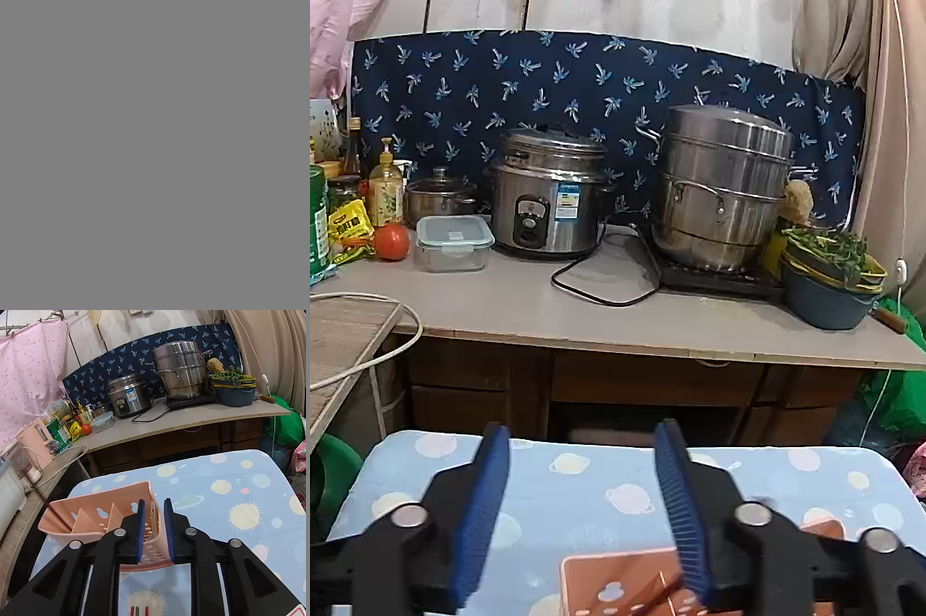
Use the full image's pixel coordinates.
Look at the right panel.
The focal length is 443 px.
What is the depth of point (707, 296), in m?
0.871
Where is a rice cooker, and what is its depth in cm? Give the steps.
Pixel: (547, 194)
Opposite edges: (540, 254), (554, 134)
Apparent size = sqrt((554 - 540)^2 + (254 - 134)^2) = 121 px
Actual size ≈ 24.8 cm
Depth = focal length * actual size / apparent size = 443 * 24.8 / 121 = 90.8 cm
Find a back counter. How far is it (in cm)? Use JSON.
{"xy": [579, 310], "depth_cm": 74.3}
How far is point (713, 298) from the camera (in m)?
0.866
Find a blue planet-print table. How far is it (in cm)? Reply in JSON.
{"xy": [565, 482], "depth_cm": 44.6}
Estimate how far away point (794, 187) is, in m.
0.918
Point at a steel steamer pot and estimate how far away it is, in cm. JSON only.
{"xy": [723, 187], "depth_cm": 76.5}
